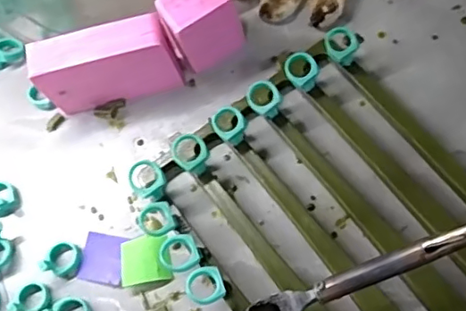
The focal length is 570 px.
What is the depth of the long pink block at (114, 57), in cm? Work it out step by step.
Edge pixels: (31, 82), (171, 45)
Real span ~ 11.9 cm
Apparent span = sqrt((171 - 31)**2 + (82 - 45)**2) = 145 px
Depth = focal length * real span / apparent span = 570 * 11.9 / 145 = 46.8 cm
